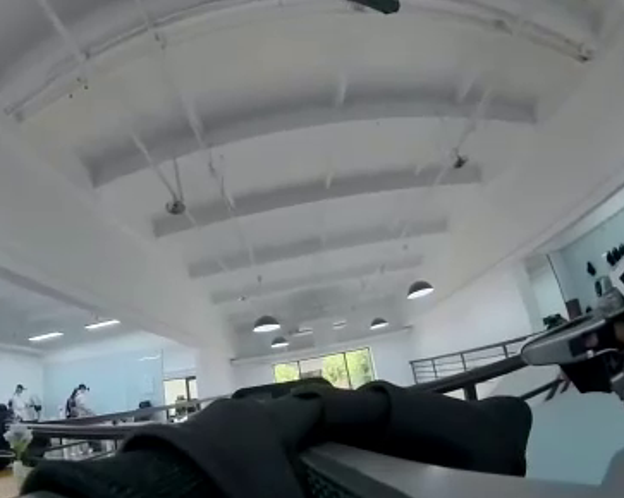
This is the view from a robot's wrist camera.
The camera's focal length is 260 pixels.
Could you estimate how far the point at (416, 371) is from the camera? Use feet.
23.7 ft
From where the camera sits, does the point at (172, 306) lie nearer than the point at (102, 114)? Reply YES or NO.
NO
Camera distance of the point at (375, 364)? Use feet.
23.3 ft
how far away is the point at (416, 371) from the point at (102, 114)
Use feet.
29.2 ft
